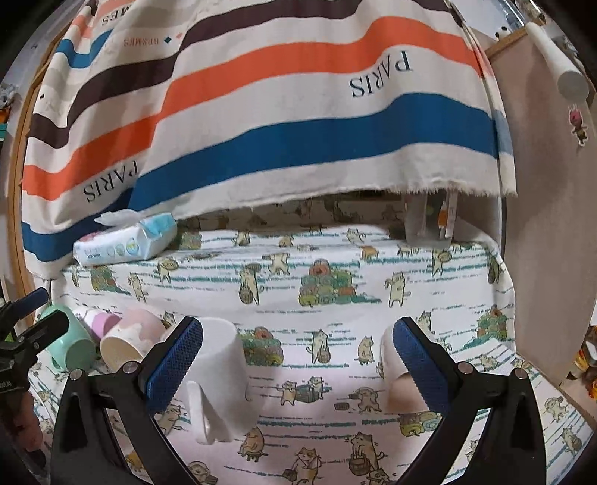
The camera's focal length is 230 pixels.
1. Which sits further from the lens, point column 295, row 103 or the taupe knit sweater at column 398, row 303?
Not found.
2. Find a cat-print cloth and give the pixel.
column 335, row 269
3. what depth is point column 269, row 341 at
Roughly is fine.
About 31cm.
